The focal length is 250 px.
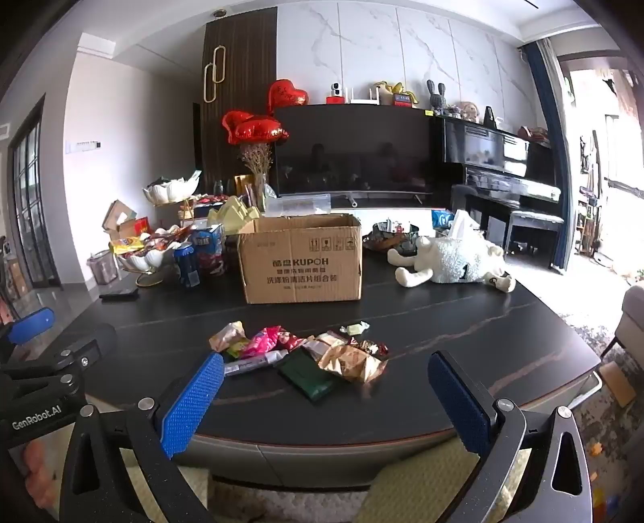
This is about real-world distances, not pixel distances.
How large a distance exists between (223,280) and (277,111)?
154.1 cm

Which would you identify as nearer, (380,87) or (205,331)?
(205,331)

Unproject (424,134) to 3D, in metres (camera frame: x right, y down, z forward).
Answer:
(0.769, -1.111, 1.597)

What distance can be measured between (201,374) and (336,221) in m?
0.512

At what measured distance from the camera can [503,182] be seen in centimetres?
137.1

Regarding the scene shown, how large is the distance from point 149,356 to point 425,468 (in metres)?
0.453

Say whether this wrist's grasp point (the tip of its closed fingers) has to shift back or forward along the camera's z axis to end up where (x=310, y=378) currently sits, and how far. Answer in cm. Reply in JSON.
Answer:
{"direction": "forward", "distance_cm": 18.2}

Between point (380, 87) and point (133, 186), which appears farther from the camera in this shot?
point (133, 186)

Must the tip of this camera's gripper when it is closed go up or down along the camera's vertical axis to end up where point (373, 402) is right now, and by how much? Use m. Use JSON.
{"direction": "down", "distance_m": 0.122}

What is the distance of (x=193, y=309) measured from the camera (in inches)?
19.03

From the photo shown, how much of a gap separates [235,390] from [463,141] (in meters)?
2.064

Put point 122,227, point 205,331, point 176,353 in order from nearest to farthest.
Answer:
point 176,353, point 205,331, point 122,227

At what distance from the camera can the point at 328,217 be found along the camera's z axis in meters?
0.558

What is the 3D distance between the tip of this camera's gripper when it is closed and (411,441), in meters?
0.206

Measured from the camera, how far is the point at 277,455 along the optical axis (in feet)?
0.774

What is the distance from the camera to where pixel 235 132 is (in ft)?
4.590

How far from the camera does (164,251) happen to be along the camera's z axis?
0.538m

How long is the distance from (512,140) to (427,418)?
2.318m

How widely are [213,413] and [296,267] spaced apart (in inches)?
11.40

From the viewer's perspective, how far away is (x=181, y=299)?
20.51 inches

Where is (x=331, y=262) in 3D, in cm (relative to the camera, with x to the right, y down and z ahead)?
(1.1, -2.5, 45.3)

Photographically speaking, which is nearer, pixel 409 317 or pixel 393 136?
pixel 409 317

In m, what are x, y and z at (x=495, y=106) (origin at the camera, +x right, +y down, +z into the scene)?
(1.596, -1.611, 1.499)

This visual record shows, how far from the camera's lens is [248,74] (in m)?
1.431

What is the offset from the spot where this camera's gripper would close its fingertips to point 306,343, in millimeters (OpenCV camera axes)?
(-31, 66, 244)

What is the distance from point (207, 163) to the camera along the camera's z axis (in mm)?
1769

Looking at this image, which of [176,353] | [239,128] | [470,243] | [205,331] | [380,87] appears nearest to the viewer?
[176,353]
